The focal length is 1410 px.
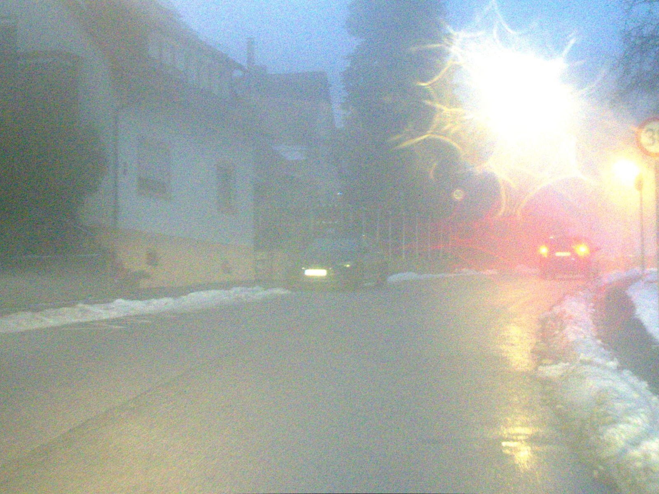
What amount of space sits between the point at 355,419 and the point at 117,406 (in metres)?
2.07

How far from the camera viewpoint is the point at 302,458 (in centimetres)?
942

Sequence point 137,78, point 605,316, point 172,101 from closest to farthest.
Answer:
1. point 605,316
2. point 137,78
3. point 172,101

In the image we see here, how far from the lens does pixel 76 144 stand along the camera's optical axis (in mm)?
26427

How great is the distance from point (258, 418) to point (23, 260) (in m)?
14.1

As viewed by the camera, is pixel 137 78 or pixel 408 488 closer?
pixel 408 488

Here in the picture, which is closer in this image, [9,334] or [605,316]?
[9,334]

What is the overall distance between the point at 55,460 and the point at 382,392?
4.29 m

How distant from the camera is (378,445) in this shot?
9955 mm

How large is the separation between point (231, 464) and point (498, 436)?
2.30 meters

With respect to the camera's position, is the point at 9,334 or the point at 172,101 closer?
the point at 9,334

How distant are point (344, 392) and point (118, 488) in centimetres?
490

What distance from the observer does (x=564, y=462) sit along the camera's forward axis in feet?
30.3

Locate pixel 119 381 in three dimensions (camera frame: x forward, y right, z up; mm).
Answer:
(13744, -2045, -1298)

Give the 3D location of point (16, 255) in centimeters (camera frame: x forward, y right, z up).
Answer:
(2460, -545, -15)

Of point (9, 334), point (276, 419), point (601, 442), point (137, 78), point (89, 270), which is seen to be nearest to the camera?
point (601, 442)

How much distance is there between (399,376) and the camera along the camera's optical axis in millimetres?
14489

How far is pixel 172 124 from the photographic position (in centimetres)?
3458

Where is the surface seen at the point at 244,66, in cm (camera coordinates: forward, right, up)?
(3904, -235, 496)

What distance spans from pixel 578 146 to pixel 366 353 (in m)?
4.69

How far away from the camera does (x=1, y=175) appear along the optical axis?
24.6 m

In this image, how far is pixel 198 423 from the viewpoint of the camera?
1090 centimetres

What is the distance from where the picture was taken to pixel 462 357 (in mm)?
16242
